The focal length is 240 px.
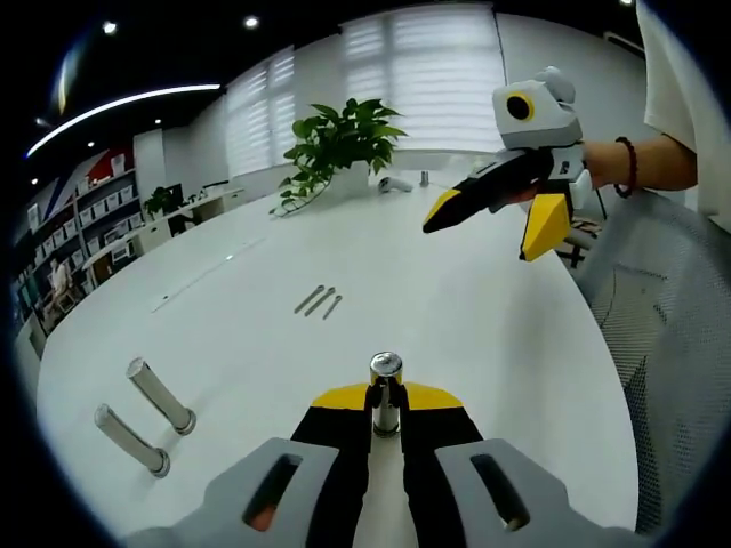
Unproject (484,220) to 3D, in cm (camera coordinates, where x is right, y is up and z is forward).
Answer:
(22.6, 12.7, 49.0)

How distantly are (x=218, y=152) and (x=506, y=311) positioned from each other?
479.0 centimetres

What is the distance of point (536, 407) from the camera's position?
0.12 metres

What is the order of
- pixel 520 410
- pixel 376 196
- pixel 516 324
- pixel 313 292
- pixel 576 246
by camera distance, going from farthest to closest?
pixel 576 246 > pixel 376 196 > pixel 313 292 > pixel 516 324 > pixel 520 410

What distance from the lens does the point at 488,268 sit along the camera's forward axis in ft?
0.98

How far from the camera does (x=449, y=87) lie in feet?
5.48

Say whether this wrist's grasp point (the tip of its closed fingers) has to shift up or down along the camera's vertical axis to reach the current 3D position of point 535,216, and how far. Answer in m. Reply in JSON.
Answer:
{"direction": "up", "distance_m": 0.094}

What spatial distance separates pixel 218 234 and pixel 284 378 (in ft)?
1.97

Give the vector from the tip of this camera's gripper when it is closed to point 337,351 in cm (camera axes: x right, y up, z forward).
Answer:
(-4.1, -0.2, 7.6)

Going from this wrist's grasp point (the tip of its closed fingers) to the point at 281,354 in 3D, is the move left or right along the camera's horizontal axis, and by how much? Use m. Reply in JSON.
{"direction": "left", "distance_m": 0.091}

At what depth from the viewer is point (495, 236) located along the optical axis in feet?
1.32

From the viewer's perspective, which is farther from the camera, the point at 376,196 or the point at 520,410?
the point at 376,196

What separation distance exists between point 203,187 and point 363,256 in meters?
4.04

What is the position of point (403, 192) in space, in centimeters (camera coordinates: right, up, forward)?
(7.7, 31.0, 83.1)

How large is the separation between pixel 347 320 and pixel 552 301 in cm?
22.5

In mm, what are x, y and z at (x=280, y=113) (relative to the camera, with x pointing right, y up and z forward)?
(-1351, 2181, 2435)

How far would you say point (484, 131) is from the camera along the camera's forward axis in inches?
69.51

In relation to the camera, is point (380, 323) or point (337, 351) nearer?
point (337, 351)

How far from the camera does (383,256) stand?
0.35 metres

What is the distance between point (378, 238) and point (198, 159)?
5351 millimetres

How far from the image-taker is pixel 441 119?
1866 mm

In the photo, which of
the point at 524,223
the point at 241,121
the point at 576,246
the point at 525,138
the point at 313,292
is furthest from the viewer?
the point at 241,121

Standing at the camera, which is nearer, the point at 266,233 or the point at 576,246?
the point at 266,233

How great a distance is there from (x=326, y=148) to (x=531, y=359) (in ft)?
2.42

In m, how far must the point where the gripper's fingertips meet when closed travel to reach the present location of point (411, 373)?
0.06

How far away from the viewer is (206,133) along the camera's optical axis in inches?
119.84

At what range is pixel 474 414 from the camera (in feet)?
0.43
